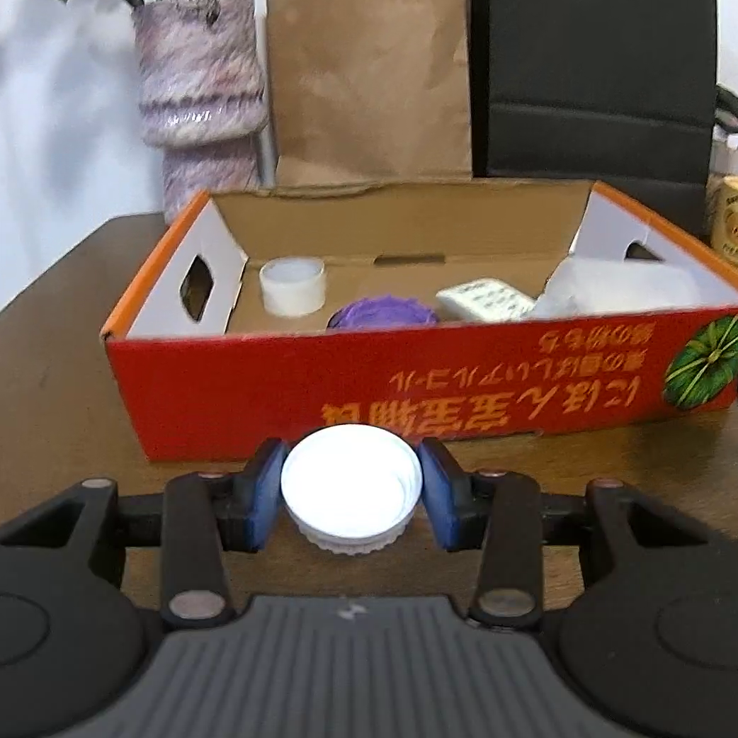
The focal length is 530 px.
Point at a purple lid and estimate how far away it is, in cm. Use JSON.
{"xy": [386, 309], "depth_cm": 30.6}
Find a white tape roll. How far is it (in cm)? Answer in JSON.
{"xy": [292, 280], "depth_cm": 36.2}
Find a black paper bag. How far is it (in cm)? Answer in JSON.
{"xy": [595, 73], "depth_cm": 42.1}
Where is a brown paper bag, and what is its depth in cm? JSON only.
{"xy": [366, 50], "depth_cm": 46.8}
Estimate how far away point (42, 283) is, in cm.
42.3
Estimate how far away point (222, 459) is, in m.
0.232
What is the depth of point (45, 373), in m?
0.299
